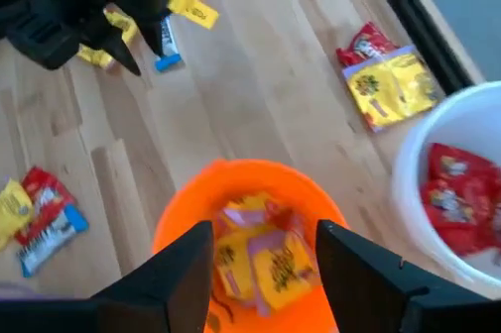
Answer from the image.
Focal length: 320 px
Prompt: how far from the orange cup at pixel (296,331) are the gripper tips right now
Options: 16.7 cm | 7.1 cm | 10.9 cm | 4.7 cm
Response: 16.7 cm

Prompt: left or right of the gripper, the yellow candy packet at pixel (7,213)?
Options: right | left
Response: left

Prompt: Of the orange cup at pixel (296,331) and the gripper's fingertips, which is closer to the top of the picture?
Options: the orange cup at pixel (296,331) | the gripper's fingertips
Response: the gripper's fingertips

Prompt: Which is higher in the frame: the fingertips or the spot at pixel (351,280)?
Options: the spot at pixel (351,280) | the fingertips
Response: the fingertips

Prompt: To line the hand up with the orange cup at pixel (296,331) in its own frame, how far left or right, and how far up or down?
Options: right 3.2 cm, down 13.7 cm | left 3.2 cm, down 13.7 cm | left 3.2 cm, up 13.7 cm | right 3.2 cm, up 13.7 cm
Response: right 3.2 cm, down 13.7 cm

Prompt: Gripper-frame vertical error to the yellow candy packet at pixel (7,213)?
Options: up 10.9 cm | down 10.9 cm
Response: down 10.9 cm

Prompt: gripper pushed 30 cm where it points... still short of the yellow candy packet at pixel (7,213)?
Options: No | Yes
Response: No

